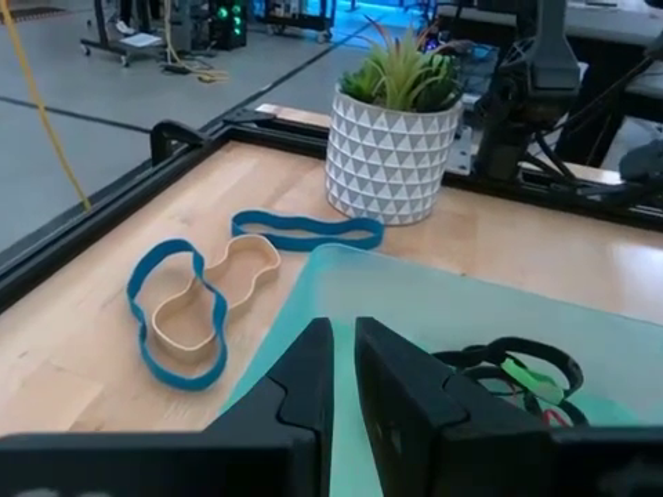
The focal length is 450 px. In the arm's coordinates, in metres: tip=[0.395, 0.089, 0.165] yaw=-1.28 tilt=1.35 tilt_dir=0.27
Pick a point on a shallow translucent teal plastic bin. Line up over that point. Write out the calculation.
Shallow translucent teal plastic bin: pixel (656, 381)
Spot straight below the gripper: below the image
Error right in the image ~ 0.238 m
Error up in the image ~ 0.119 m
Image right, in the arm's axes = (cos(yaw), sin(yaw)) = (cos(-1.28), sin(-1.28)) = (0.287, -0.958)
Image up, in the arm's axes = (-sin(yaw), cos(yaw)) = (0.958, 0.287)
Move = error right * image right + error up * image up = 0.238 * (0.287, -0.958) + 0.119 * (0.958, 0.287) = (0.182, -0.194) m
New position = tip + move = (0.395, 0.089) + (0.182, -0.194) = (0.577, -0.105) m
Distance to move = sqrt(0.182**2 + (-0.194)**2) = 0.266 m
Lined up to begin with (within 0.02 m)? 0.266 >= 0.02, so no
